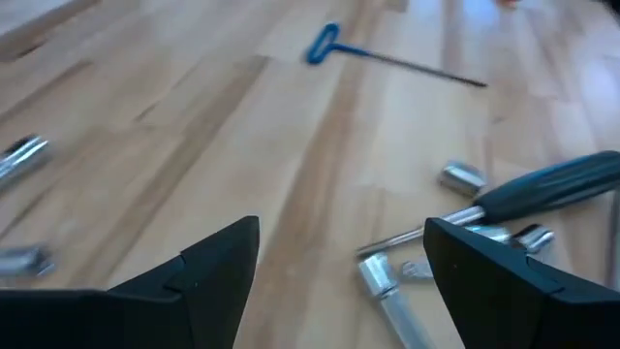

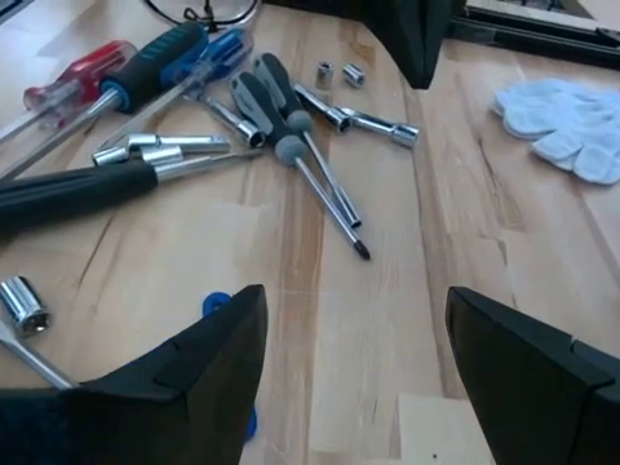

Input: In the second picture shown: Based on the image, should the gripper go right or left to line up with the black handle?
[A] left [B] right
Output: [A] left
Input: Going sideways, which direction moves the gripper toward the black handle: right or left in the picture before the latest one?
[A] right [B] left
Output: [A] right
